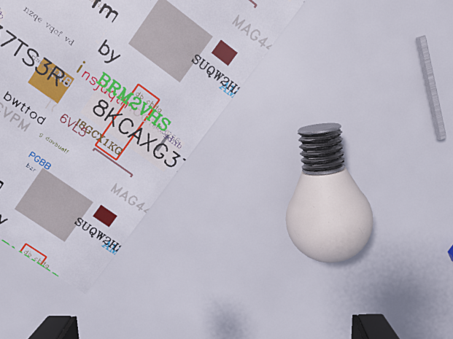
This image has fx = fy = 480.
Q1. to get to the driver bit near (430, 87), which way does the gripper go and how far on each axis
(Unit: cm) Tell me briefly.
A1. Looks like 12.5 cm right, 7.0 cm up and 16.3 cm forward.

Q2. In 3D, how far are the fingertips from the bulb? (Unit: cm) Tell me briefly.
A2. The bulb is 13.3 cm away.

Q3. Calculate the tool-frame translation, excluding approach, that aligns the gripper with the point at (359, 202). (Unit: cm) Tell me briefly.
A3. Shift it 7.6 cm right and 0.8 cm up.

Q4. In gripper-forward terms, how far away is the point at (359, 202) from the tips? (Unit: cm) Tell me briefly.
A4. That'd be 12.4 cm.

Q5. Measured only along the gripper's pointing direction, how far away from the fingertips is the point at (151, 225)? (Unit: cm) Tell me briefly.
A5. 15.9 cm or so.

Q6. find the forward offset of the point at (193, 219) from the fingertips along the tool axis
(Unit: cm) Tell me briefly.
A6. Something like 16.0 cm.

